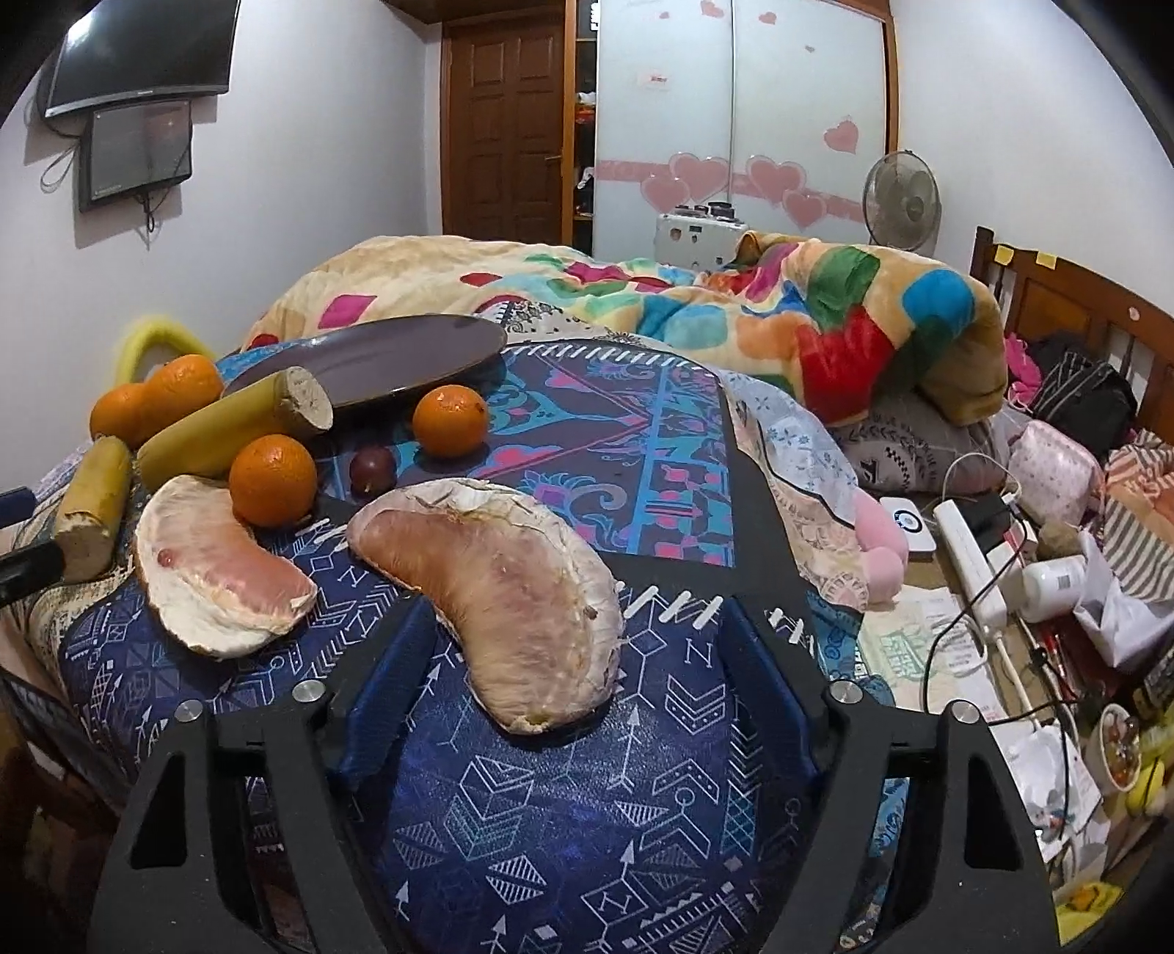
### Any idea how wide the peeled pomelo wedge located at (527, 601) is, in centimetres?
4.1

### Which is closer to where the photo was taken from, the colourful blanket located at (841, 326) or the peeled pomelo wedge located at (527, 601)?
peeled pomelo wedge

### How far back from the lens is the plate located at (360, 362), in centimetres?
29.3

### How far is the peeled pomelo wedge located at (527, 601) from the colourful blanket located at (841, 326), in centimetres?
60.4

